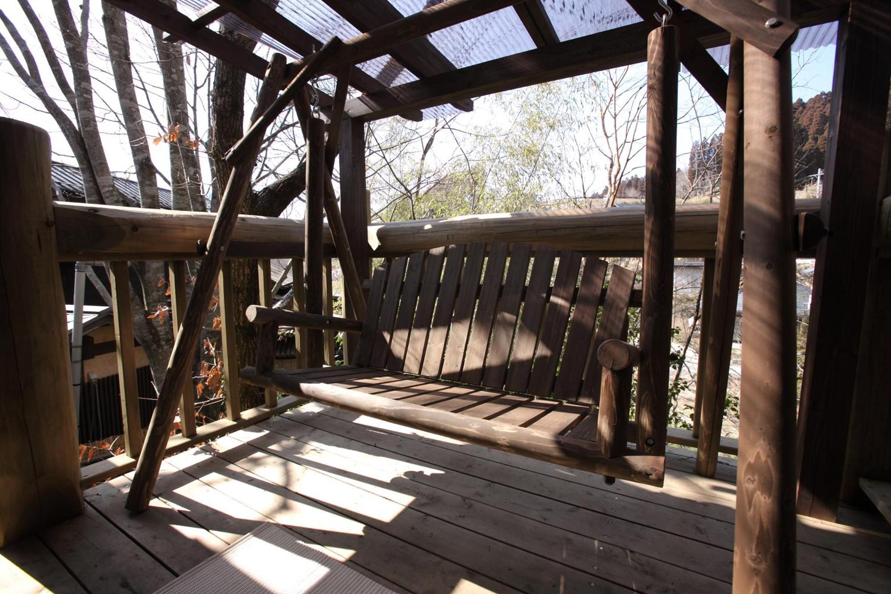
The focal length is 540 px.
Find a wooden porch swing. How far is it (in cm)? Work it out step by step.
Position in the image: (487, 353)
Edge pixels: (248, 317), (630, 374)
Size in the image = √((630 − 248)² + (374 − 317)²) = 386 px
True size ≈ 128.7 cm
Depth = focal length × true size ÷ size in the image = 540 × 128.7 ÷ 386 = 180.0 cm
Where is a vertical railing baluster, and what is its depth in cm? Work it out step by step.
Position in the image: (126, 358)
Edge pixels: (117, 263), (133, 456)
Size in the image = √((133 − 117)² + (456 − 263)²) = 194 px
True size ≈ 67.6 cm
Depth = focal length × true size ÷ size in the image = 540 × 67.6 ÷ 194 = 188.2 cm
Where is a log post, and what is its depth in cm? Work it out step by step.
Position in the image: (197, 307)
Edge pixels: (132, 510), (279, 54)
Size in the image = √((279 − 132)² + (510 − 54)²) = 479 px
True size ≈ 155.3 cm
Depth = focal length × true size ÷ size in the image = 540 × 155.3 ÷ 479 = 175.1 cm
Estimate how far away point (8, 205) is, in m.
1.506
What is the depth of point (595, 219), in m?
2.108
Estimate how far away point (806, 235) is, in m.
1.182
